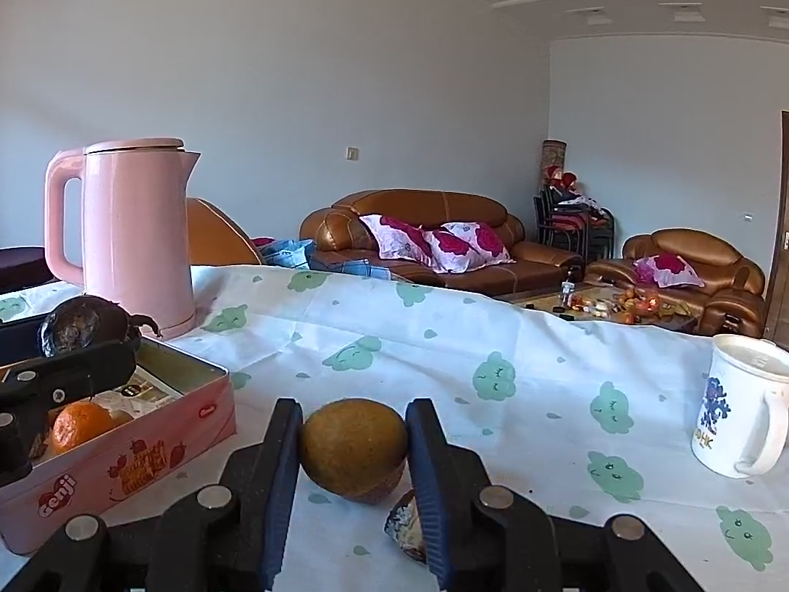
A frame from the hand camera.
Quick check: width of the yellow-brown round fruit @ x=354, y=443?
Probably around 0.027 metres.
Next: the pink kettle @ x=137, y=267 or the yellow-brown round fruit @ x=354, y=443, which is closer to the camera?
The yellow-brown round fruit is closest.
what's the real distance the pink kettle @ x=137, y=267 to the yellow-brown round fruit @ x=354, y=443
0.429 metres or so.
